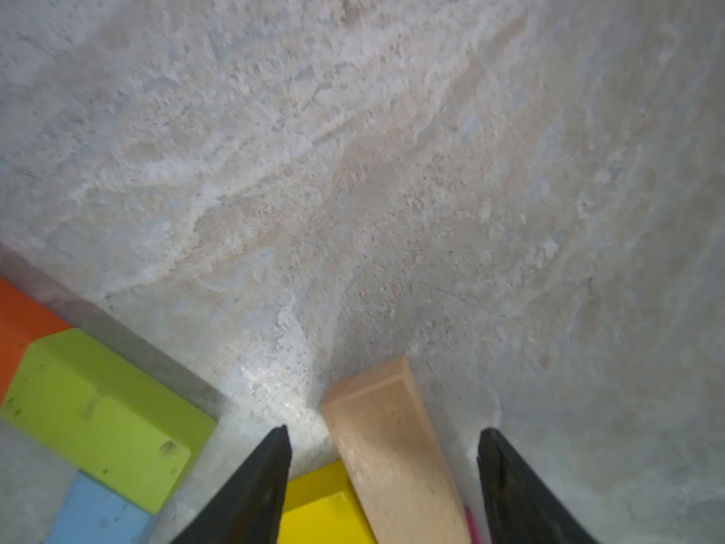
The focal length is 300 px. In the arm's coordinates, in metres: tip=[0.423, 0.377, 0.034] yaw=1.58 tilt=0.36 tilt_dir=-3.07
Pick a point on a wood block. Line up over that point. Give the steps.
Wood block: pixel (391, 447)
Going straight down, the gripper lands at: (391, 439)
Gap right in the image ~ 0.000 m
Gap up in the image ~ -0.003 m
Image right, in the arm's axes = (cos(yaw), sin(yaw)) = (cos(1.58), sin(1.58)) = (-0.009, 1.000)
Image up, in the arm's axes = (-sin(yaw), cos(yaw)) = (-1.000, -0.009)
Move = gap right * image right + gap up * image up = 0.000 * (-0.009, 1.000) + (-0.003) * (-1.000, -0.009) = (0.003, 0.000) m
New position = tip + move = (0.423, 0.377) + (0.003, 0.000) = (0.426, 0.377) m
Distance to move = sqrt(0.003**2 + 0.000**2) = 0.003 m
Lined up already (within 0.02 m)? 0.003 < 0.02, so yes
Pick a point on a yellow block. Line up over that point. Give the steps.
Yellow block: pixel (322, 509)
Going straight down, the gripper lands at: (391, 439)
Gap right in the image ~ -0.023 m
Gap up in the image ~ -0.026 m
Image right, in the arm's axes = (cos(yaw), sin(yaw)) = (cos(1.58), sin(1.58)) = (-0.009, 1.000)
Image up, in the arm's axes = (-sin(yaw), cos(yaw)) = (-1.000, -0.009)
Move = gap right * image right + gap up * image up = -0.023 * (-0.009, 1.000) + (-0.026) * (-1.000, -0.009) = (0.026, -0.023) m
New position = tip + move = (0.423, 0.377) + (0.026, -0.023) = (0.449, 0.354) m
Distance to move = sqrt(0.026**2 + (-0.023)**2) = 0.035 m
Lined up already (within 0.02 m)? 0.035 >= 0.02, so no
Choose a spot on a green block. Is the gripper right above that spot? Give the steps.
Green block: pixel (99, 414)
Going straight down, the gripper lands at: (391, 439)
Gap right in the image ~ -0.097 m
Gap up in the image ~ 0.005 m
Image right, in the arm's axes = (cos(yaw), sin(yaw)) = (cos(1.58), sin(1.58)) = (-0.009, 1.000)
Image up, in the arm's axes = (-sin(yaw), cos(yaw)) = (-1.000, -0.009)
Move = gap right * image right + gap up * image up = -0.097 * (-0.009, 1.000) + 0.005 * (-1.000, -0.009) = (-0.004, -0.097) m
New position = tip + move = (0.423, 0.377) + (-0.004, -0.097) = (0.419, 0.280) m
Distance to move = sqrt((-0.004)**2 + (-0.097)**2) = 0.097 m
Lined up (within 0.02 m)? 0.097 >= 0.02, so no
